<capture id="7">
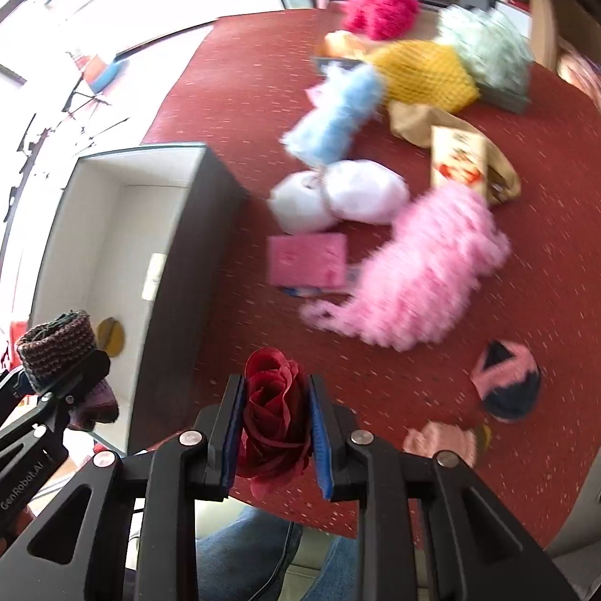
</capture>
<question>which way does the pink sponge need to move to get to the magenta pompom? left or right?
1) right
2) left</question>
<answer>1</answer>
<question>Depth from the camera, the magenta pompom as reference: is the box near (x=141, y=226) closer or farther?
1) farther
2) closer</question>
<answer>1</answer>
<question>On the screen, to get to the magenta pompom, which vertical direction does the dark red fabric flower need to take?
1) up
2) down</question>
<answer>1</answer>
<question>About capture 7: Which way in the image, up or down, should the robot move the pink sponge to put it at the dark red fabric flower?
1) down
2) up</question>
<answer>1</answer>
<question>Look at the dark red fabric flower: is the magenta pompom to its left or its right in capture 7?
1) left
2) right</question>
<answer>2</answer>
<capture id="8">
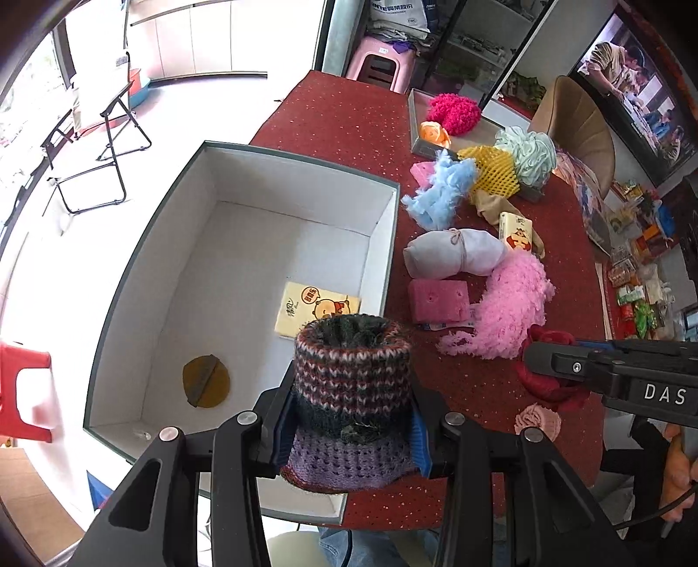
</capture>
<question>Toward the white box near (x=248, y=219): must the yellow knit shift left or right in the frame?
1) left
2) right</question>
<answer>1</answer>
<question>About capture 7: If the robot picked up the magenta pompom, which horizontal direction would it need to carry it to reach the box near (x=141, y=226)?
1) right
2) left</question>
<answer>2</answer>
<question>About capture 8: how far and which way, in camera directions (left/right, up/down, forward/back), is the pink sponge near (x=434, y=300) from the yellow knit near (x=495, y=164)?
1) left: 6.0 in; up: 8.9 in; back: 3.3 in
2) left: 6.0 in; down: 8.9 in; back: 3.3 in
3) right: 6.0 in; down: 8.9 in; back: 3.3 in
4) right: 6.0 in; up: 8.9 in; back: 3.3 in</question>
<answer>2</answer>
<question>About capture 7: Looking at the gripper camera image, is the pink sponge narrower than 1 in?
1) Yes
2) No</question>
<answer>2</answer>
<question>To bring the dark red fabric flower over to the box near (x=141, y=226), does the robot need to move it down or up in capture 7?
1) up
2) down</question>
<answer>1</answer>
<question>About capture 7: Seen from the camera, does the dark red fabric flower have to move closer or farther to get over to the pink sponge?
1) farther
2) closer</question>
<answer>1</answer>
